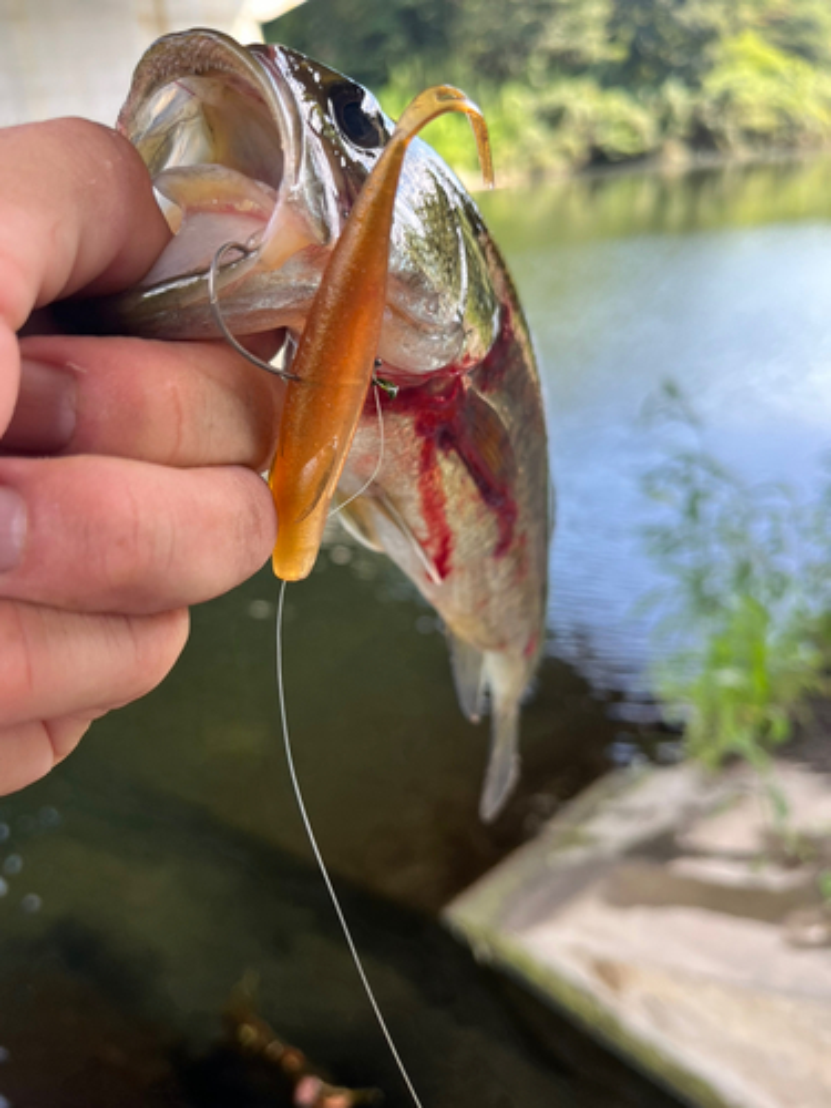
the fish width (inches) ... 3
